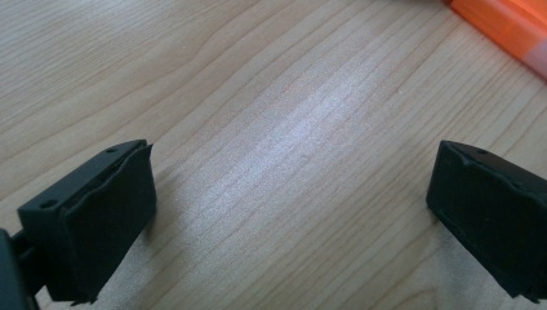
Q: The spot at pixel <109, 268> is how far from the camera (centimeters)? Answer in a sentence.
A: From the lens, the spot at pixel <109, 268> is about 6.5 cm away.
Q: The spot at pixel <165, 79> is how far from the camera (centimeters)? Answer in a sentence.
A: From the lens, the spot at pixel <165, 79> is about 11.4 cm away.
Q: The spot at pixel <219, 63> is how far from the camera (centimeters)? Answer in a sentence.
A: From the lens, the spot at pixel <219, 63> is about 11.8 cm away.
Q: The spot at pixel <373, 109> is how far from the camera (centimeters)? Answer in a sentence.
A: From the lens, the spot at pixel <373, 109> is about 11.0 cm away.
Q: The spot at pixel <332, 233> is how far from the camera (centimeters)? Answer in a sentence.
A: From the lens, the spot at pixel <332, 233> is about 9.2 cm away.
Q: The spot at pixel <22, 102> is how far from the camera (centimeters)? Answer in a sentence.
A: From the lens, the spot at pixel <22, 102> is about 10.9 cm away.
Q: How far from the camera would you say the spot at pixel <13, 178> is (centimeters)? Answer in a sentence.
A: Relative to the camera, the spot at pixel <13, 178> sits at a depth of 9.7 cm.
